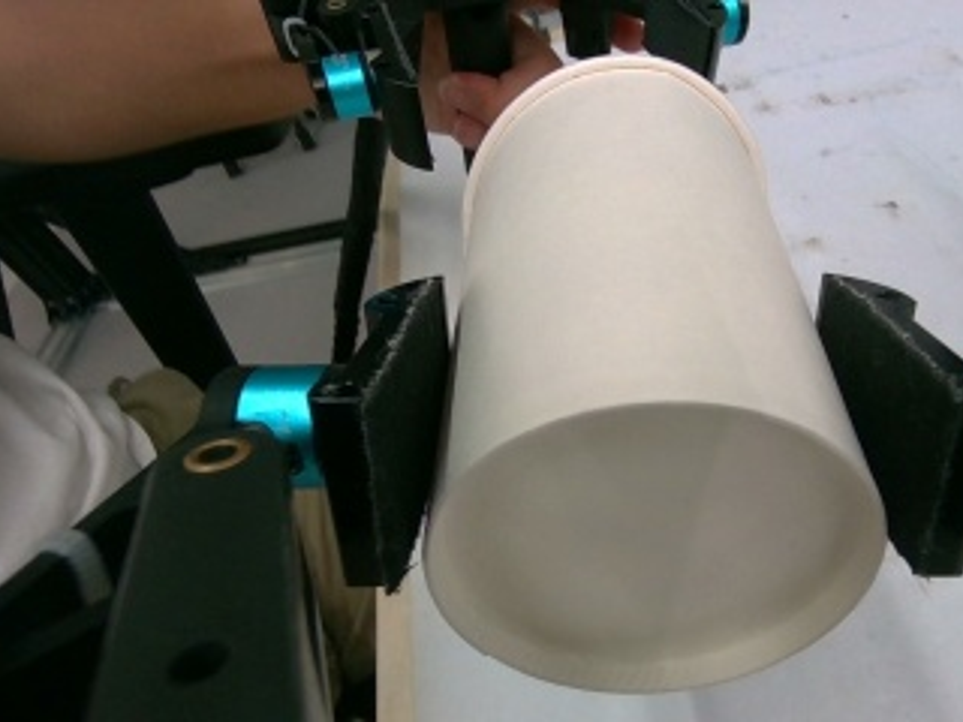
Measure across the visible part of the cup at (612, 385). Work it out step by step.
Physical size ≈ 5.2 cm
Edge pixels: (445, 445), (808, 316)
Size in the image = √((808 - 445)² + (445 - 316)²) = 385 px
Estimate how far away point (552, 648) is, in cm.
9.2
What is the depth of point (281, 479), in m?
0.065
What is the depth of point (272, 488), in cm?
6.3
